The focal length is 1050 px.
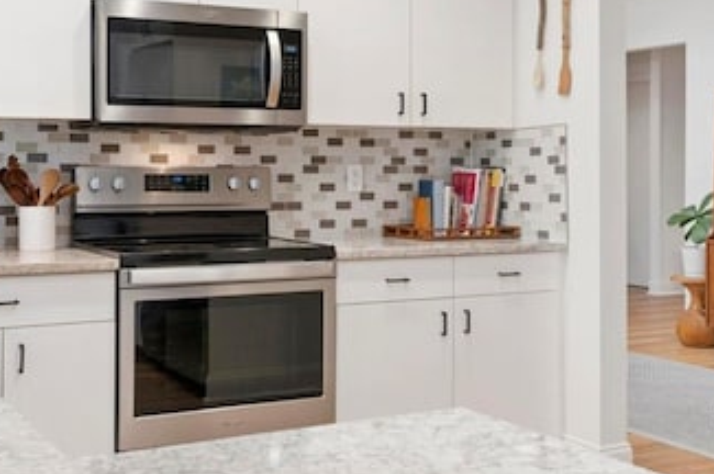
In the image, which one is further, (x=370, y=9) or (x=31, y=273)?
(x=370, y=9)

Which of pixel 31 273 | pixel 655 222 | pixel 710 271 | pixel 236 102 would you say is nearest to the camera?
pixel 31 273

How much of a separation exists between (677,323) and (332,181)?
3640 millimetres

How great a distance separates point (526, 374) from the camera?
408cm

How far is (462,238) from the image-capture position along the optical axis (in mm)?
4145

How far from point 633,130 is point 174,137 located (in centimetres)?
640

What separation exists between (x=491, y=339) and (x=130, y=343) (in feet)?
4.62

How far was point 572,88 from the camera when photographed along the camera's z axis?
159 inches

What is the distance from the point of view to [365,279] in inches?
147

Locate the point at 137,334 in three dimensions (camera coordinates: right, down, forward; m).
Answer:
(-0.69, 0.30, 3.29)

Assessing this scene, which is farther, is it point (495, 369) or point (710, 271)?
point (710, 271)

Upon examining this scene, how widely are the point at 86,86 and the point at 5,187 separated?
448mm

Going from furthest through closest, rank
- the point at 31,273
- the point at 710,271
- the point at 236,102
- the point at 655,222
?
1. the point at 655,222
2. the point at 710,271
3. the point at 236,102
4. the point at 31,273

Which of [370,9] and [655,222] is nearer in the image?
[370,9]

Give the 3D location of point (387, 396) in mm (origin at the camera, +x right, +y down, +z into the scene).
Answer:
(110, 565, 3781)

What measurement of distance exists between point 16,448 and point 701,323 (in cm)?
625

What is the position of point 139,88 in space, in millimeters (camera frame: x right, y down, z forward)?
(-731, -499, 3488)

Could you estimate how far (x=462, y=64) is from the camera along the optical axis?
420 centimetres

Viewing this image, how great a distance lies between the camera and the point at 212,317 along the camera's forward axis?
3.42 m

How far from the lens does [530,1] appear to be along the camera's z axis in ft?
13.8

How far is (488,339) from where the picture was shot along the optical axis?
3994 millimetres

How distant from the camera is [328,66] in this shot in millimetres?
3917

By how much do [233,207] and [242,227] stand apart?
84 millimetres
